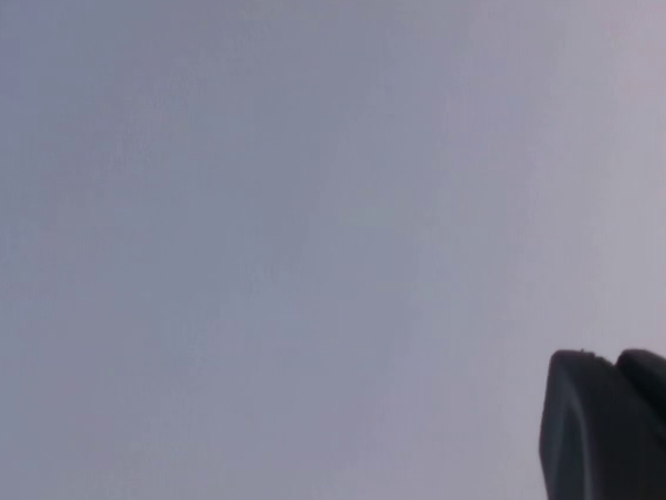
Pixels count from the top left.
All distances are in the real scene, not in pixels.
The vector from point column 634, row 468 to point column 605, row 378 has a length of 0.024 meters.
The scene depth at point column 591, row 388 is 0.098 meters.
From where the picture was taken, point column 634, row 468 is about 0.077 meters away.
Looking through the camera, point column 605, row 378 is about 0.101 meters away.
